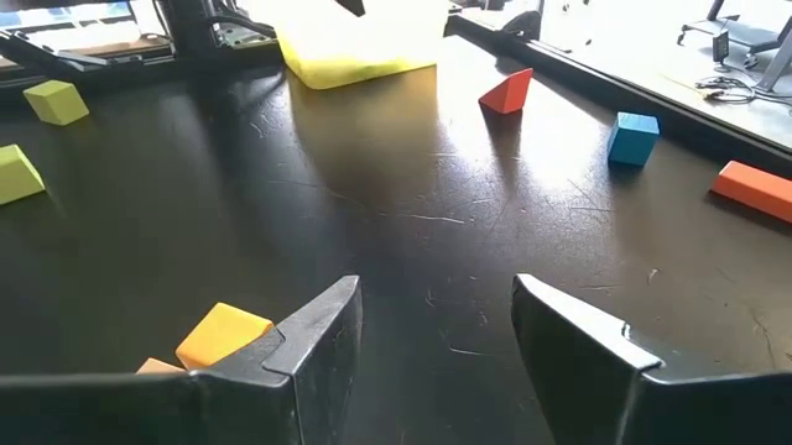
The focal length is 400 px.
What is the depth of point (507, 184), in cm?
31.2
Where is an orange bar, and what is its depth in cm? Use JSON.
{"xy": [755, 189], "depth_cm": 28.1}
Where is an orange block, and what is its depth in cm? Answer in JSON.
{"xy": [224, 334], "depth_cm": 18.0}
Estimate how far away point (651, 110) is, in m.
0.39
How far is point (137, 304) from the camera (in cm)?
22.7
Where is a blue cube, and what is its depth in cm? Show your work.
Position in the image: (634, 137)
Endpoints: (630, 165), (637, 113)
Size in pixels = √((637 − 630)² + (165 − 113)²) = 52 px
Physical size ≈ 4.2 cm
Depth = focal length × physical size ÷ size in pixels = 400 × 4.2 ÷ 52 = 32.3 cm
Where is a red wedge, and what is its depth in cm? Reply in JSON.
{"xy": [507, 89], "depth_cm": 38.0}
